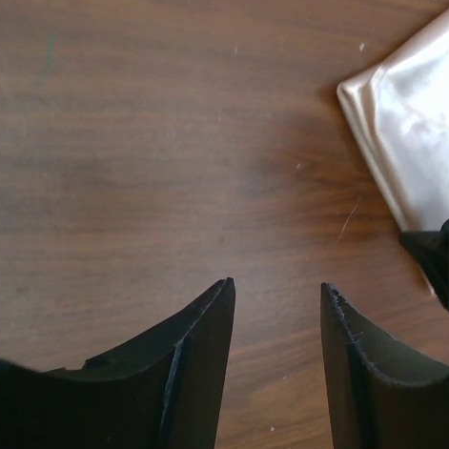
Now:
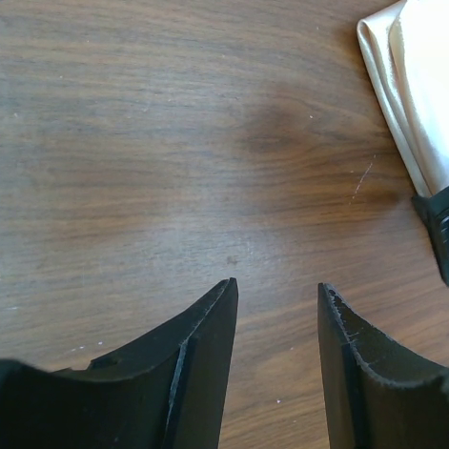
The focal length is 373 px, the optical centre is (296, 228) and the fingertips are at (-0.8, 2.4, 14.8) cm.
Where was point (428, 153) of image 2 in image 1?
[407, 195]
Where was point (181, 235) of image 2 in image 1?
[182, 273]
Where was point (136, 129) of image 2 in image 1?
[145, 180]
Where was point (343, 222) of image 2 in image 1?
[331, 259]
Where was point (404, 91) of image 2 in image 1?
[381, 141]
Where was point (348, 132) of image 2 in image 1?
[332, 178]
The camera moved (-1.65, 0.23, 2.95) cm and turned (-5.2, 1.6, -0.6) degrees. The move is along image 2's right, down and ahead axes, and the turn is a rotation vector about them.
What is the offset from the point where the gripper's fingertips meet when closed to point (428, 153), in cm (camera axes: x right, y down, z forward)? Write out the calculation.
In image 1: (407, 195)
Lens distortion: small
Corrected for the turn = (407, 195) rotated by (5.2, -1.6, 0.6) degrees = (398, 162)
Parallax in x = 398 - 428 = -30 px
Pixels from centre = 398 - 296 = 102 px
Depth = (focal length · move right - pixels from centre · move ahead) / parallax = (373 · (-1.65) - 102 · 2.95) / (-30) = (-615.45 - 300.9) / (-30) = -916.35 / (-30) = 30.5 cm
Right of the camera = (x - centre x) · depth / focal length = (428 - 296) · 30.5 / 373 = 10.8 cm
Down from the camera = (y - centre y) · depth / focal length = (153 - 228) · 30.5 / 373 = -6.1 cm
Offset = (right, down, depth) - fingertips = (10.8, -6.1, 30.5) - (-0.8, 2.4, 14.8) = (11.6, -8.5, 15.7) cm
Between the fingers? no
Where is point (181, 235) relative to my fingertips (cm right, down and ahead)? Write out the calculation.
In image 1: (182, 273)
Lens distortion: small
Corrected for the turn = (182, 273) rotated by (5.2, -1.6, 0.6) degrees = (171, 238)
Parallax in x = 171 - 181 = -10 px
Pixels from centre = 171 - 296 = -125 px
Depth = (focal length · move right - pixels from centre · move ahead) / parallax = (373 · (-1.65) - (-125) · 2.95) / (-10) = (-615.45 - (-368.75)) / (-10) = -246.7 / (-10) = 24.7 cm
Right of the camera = (x - centre x) · depth / focal length = (181 - 296) · 24.7 / 373 = -7.6 cm
Down from the camera = (y - centre y) · depth / focal length = (235 - 228) · 24.7 / 373 = 0.5 cm
Offset = (right, down, depth) - fingertips = (-7.6, 0.5, 24.7) - (-0.8, 2.4, 14.8) = (-6.8, -1.9, 9.9) cm
Between the fingers? no
